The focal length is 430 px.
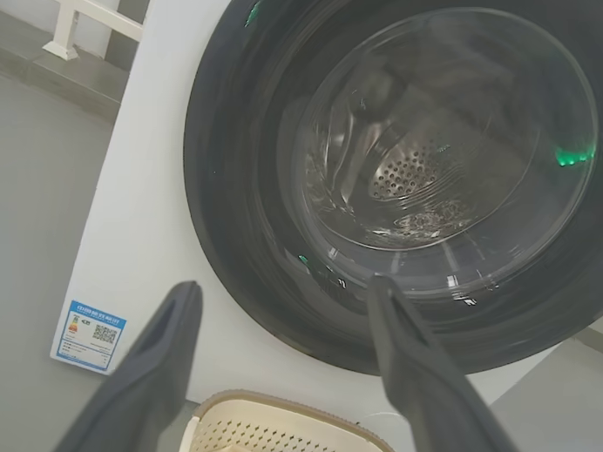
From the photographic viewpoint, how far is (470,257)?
1.624ft

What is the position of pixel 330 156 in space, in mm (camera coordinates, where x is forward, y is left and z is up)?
(437, -30, 70)

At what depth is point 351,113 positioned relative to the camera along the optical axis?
412 mm

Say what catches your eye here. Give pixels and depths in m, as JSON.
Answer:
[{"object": "door", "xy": [235, 127], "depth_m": 0.358}]

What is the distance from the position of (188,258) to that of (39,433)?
274 millimetres

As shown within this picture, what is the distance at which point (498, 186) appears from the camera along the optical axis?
45.5cm

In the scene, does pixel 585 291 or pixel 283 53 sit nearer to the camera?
pixel 283 53

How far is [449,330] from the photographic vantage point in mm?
477

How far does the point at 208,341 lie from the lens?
0.527 meters

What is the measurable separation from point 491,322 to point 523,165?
0.172m

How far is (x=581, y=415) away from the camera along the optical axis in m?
1.085

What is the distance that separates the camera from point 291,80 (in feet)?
1.162

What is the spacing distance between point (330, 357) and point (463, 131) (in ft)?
0.920

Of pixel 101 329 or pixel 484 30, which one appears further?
pixel 101 329

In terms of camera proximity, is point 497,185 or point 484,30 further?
point 497,185

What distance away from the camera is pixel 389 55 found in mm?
371

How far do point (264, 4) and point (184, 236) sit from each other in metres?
0.239

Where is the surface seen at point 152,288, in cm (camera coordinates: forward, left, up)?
(48.1, 16.6, -7.1)
